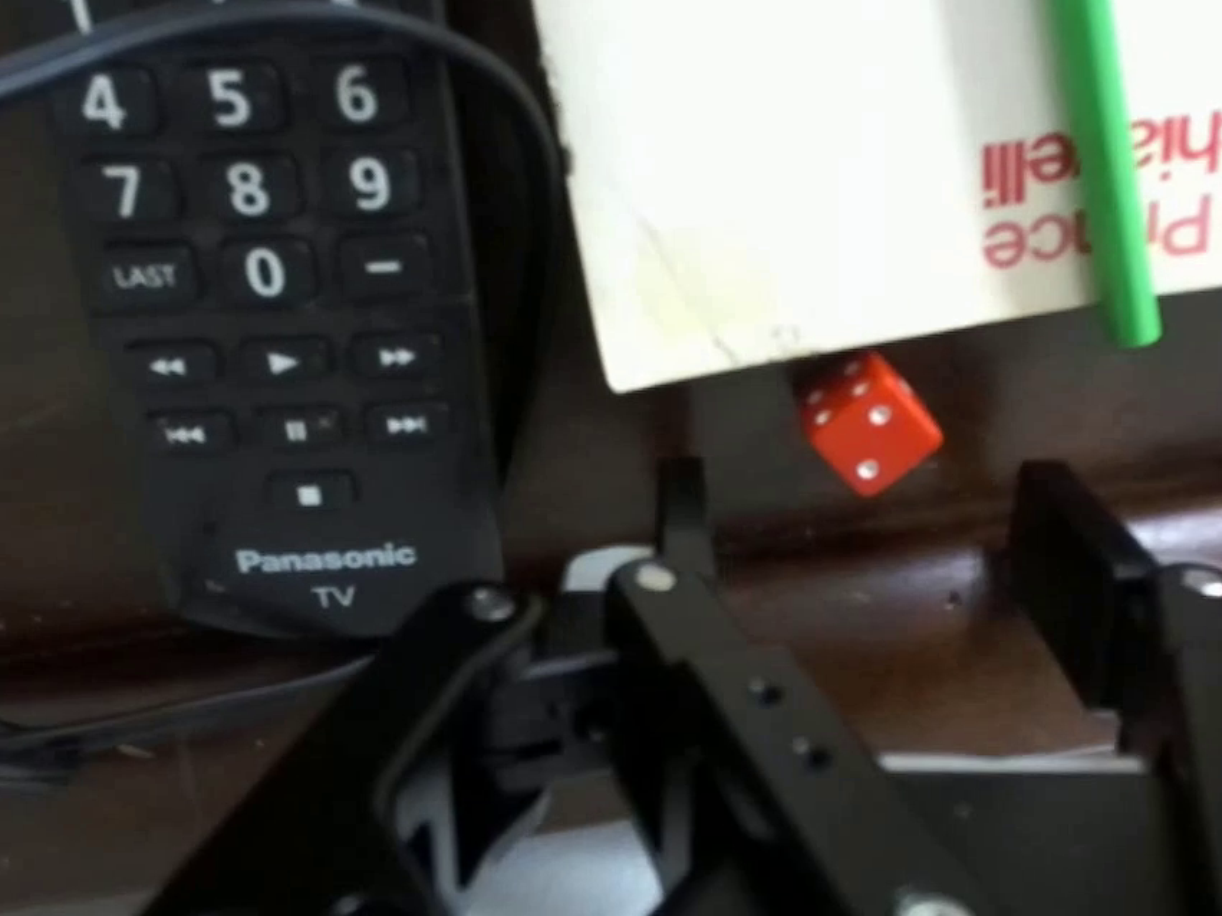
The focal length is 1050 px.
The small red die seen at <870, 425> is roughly 1.8 centimeters across.
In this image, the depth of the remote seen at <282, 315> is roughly 13.7 centimeters.
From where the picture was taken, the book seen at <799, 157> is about 15.2 centimeters away.
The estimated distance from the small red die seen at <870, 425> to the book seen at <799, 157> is 4.3 centimeters.
